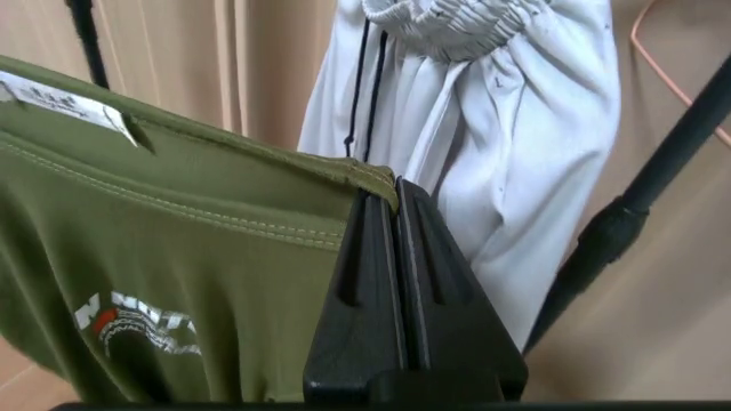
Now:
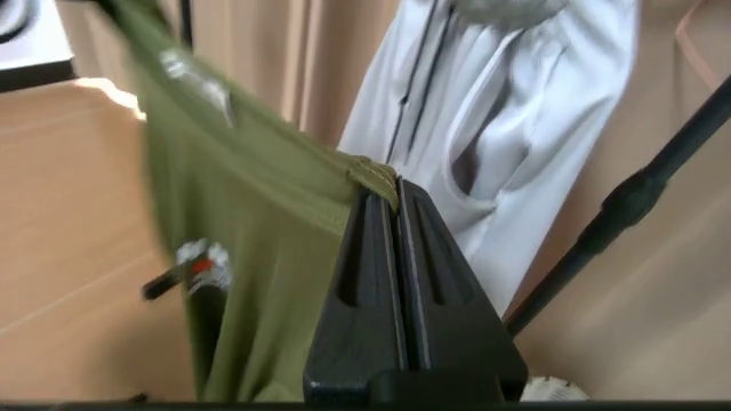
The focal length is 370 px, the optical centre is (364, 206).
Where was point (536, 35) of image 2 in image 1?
[487, 68]
